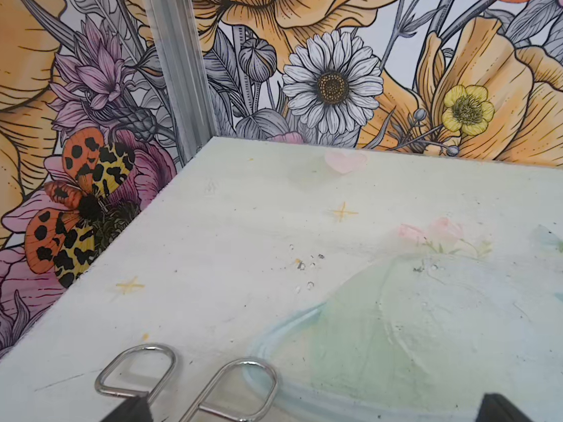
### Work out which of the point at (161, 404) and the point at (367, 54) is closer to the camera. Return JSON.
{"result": "point at (161, 404)"}

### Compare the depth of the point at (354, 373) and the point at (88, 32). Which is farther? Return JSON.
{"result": "point at (88, 32)"}

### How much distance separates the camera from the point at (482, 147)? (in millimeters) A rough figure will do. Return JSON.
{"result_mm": 408}

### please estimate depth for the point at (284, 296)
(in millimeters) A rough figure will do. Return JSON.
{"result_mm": 265}

